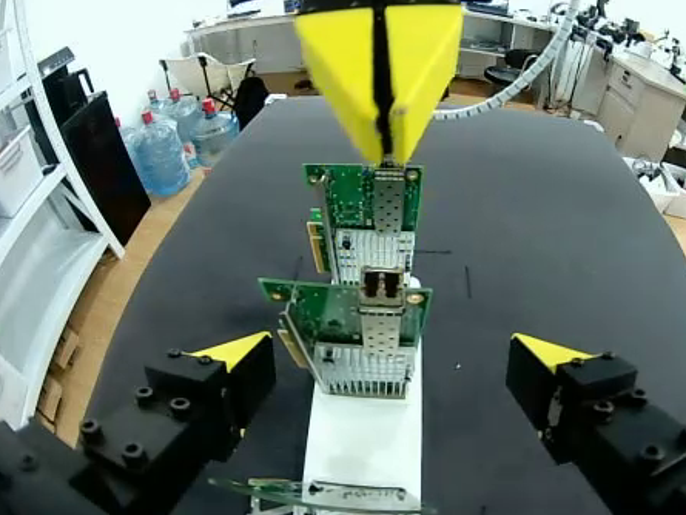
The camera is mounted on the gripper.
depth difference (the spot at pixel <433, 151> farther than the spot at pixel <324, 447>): 9.5 inches
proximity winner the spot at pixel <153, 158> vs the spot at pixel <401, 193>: The spot at pixel <401, 193>
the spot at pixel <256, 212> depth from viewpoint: 14.8 inches
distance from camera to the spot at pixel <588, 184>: 14.4 inches
